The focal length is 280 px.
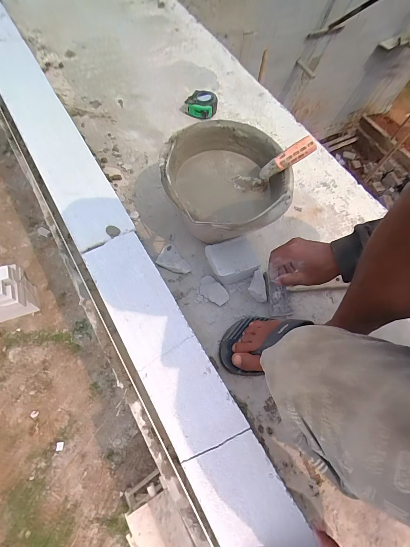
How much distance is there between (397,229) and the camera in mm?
249

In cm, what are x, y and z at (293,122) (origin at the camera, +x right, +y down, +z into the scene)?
(26.5, -45.4, 83.7)

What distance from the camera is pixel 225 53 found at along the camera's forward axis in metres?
0.946

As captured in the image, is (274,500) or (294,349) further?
(274,500)

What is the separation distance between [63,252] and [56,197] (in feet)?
0.409

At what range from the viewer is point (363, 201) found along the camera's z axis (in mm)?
737

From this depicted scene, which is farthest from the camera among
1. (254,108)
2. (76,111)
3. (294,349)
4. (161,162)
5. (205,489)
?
(254,108)

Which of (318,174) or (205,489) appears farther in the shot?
(318,174)

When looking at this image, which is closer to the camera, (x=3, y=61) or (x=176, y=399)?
(x=176, y=399)

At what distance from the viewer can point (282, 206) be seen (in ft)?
1.631

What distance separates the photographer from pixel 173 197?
470mm

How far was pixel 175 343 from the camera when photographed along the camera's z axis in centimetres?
39.6

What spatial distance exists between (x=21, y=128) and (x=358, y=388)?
67.8cm

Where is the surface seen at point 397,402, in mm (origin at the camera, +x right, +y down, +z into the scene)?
(172, 115, 249)

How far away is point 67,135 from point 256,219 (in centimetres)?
40.1

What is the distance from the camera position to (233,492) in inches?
13.04

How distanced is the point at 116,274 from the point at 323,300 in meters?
0.438

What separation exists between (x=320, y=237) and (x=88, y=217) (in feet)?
1.720

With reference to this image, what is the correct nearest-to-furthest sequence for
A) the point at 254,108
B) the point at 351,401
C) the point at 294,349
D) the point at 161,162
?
the point at 351,401, the point at 294,349, the point at 161,162, the point at 254,108

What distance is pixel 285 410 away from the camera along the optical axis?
289mm

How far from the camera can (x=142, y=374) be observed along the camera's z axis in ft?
1.222

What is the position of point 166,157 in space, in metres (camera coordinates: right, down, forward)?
(-0.070, -0.211, 0.507)

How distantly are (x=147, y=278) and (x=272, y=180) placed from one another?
32.1 cm
